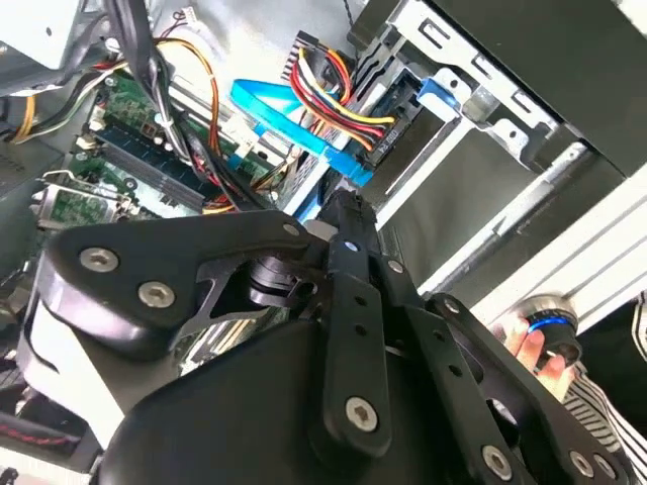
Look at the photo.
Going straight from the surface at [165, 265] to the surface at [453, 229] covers 0.212 metres.
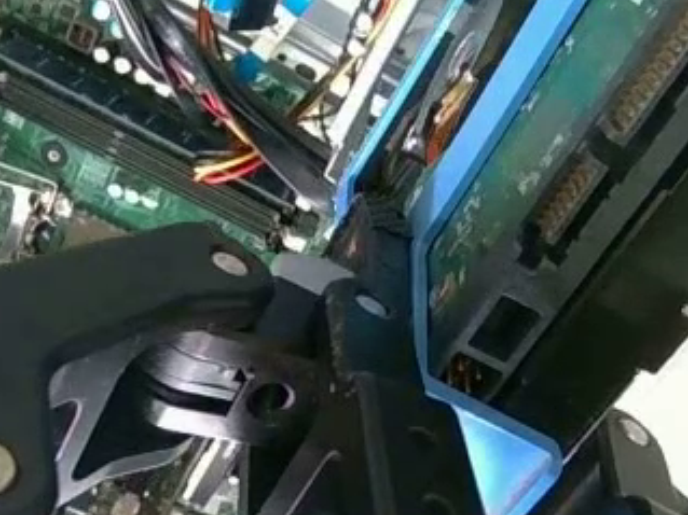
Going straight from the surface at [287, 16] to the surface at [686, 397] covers 0.282 metres.
